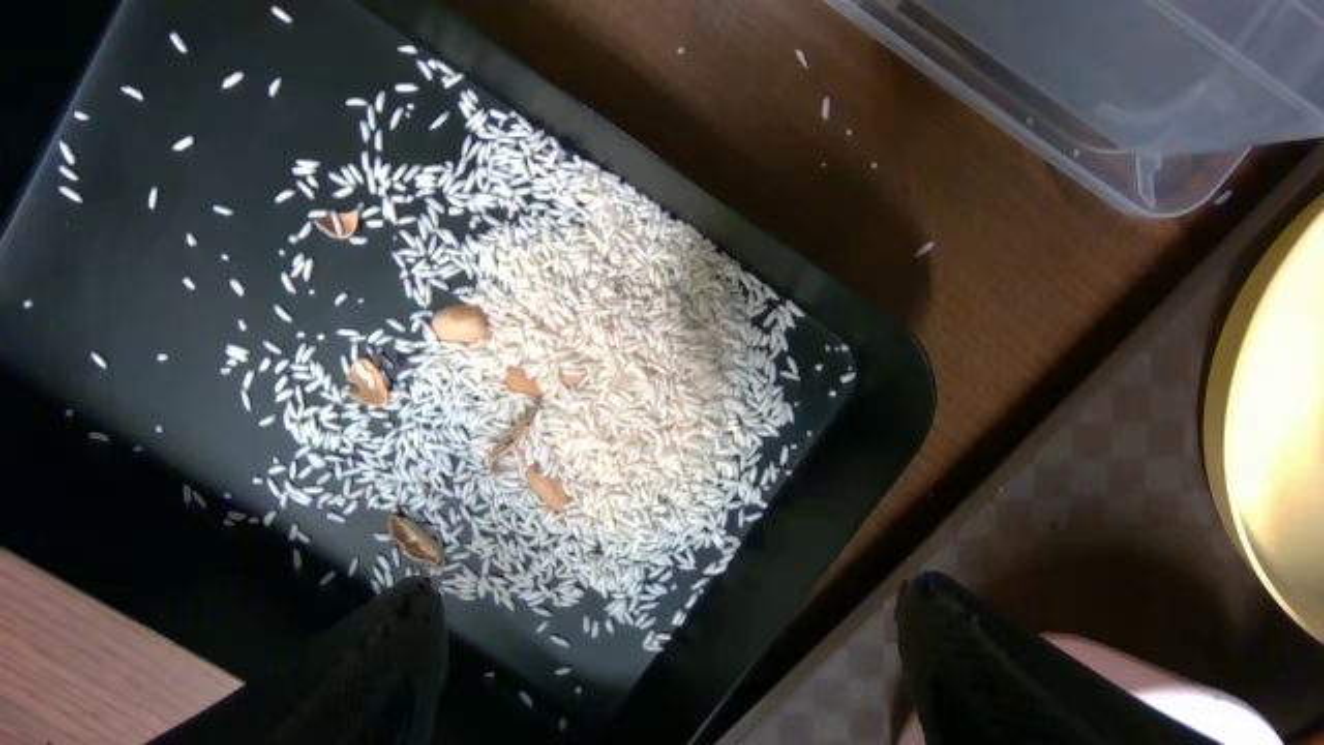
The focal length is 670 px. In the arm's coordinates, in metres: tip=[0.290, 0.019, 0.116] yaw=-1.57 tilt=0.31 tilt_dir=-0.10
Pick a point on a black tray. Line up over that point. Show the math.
Black tray: pixel (195, 578)
Where the gripper would land: (651, 424)
Error right in the image ≈ -0.140 m
Error up in the image ≈ -0.046 m
Image right, in the arm's axes = (cos(yaw), sin(yaw)) = (cos(-1.57), sin(-1.57)) = (0.001, -1.000)
Image up, in the arm's axes = (-sin(yaw), cos(yaw)) = (1.000, 0.001)
Move = error right · image right + error up · image up = -0.140 · (0.001, -1.000) + (-0.046) · (1.000, 0.001) = (-0.046, 0.140) m
New position = tip + move = (0.290, 0.019) + (-0.046, 0.140) = (0.244, 0.159) m
Length of the move = √((-0.046)² + 0.140²) = 0.147 m
Lined up already (within 0.02 m)? 0.147 ≥ 0.02, so no
